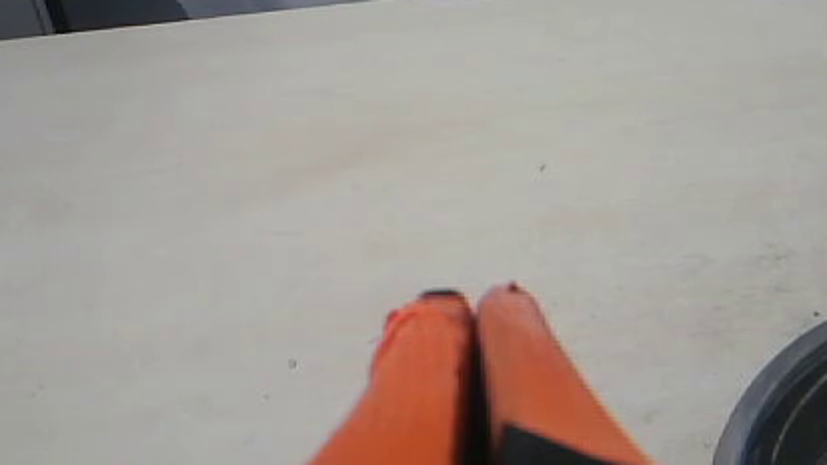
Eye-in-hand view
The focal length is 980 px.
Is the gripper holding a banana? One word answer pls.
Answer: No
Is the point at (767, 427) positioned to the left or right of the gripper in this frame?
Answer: To line up with the point at (767, 427), the gripper must shift right.
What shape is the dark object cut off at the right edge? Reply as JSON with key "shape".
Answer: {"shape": "round"}
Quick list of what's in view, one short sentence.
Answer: Orange gripper fingers, a pale tabletop, part of a dark round object at the right, and some dark stuff past the table edge.
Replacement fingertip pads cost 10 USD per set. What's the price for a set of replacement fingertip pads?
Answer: 10 USD per set
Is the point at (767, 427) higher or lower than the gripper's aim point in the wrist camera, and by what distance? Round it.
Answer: In the tool frame, the up-or-down offset from the tool line to the point at (767, 427) is 13 centimeters down.
